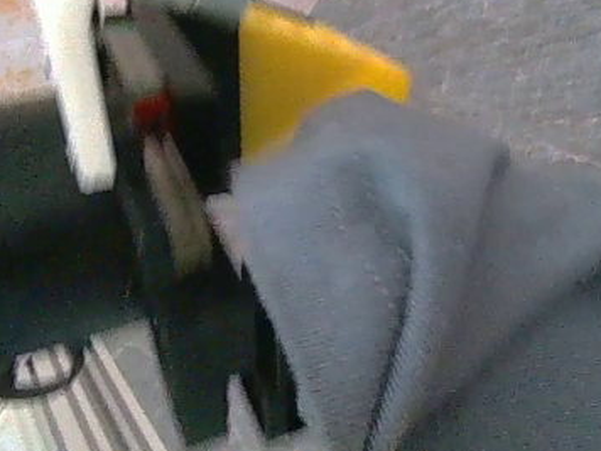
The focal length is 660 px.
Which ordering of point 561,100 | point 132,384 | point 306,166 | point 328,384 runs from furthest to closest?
point 132,384 > point 561,100 > point 306,166 > point 328,384

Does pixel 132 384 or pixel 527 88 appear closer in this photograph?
pixel 527 88

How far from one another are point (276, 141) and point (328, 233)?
0.335 ft

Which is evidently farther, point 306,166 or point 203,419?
point 203,419

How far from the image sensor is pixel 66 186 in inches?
5.09

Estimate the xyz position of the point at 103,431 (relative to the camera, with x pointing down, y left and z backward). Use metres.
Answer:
(0.171, 0.162, -0.556)

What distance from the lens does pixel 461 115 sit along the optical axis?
0.44m

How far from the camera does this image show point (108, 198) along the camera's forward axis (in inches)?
5.14

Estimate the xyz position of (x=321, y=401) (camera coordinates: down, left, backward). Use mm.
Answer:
(22, -3, -84)

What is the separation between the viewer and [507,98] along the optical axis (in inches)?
16.37

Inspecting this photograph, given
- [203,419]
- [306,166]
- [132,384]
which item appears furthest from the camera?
[132,384]

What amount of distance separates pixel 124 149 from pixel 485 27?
0.40 m

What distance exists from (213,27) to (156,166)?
0.212 feet

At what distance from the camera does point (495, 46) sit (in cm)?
44.6

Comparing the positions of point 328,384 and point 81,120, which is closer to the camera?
point 328,384

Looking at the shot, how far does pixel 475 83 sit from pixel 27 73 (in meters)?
0.42

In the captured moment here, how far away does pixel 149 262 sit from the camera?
0.377 feet

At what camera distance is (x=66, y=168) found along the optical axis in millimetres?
130

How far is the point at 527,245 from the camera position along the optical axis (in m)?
0.14

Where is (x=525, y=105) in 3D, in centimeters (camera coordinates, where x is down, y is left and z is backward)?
(-7.5, -14.0, -40.2)

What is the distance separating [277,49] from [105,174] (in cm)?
7.6

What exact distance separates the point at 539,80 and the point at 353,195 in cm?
33.7

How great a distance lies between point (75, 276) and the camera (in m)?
0.13
